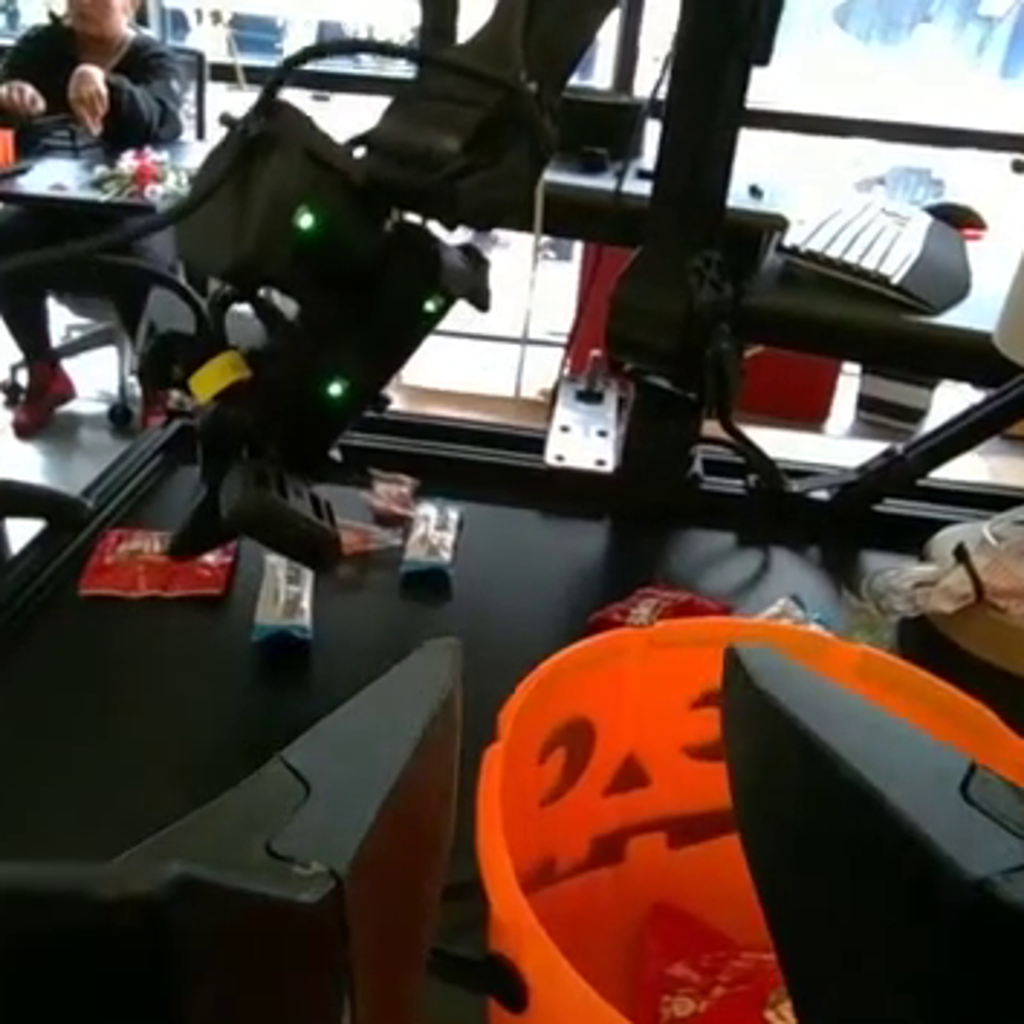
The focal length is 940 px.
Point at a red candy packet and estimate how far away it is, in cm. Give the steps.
Pixel: (131, 568)
Opposite edges: (88, 564), (232, 564)
Size in pixels = 232 - 88 = 144 px
Physical size ≈ 8.6 cm
Depth = focal length * physical size / size in pixels = 940 * 8.6 / 144 = 56.1 cm
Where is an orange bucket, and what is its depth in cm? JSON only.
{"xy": [600, 779], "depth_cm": 33.6}
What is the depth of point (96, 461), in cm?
249.4
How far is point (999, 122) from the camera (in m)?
3.194
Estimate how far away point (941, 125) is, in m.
3.140
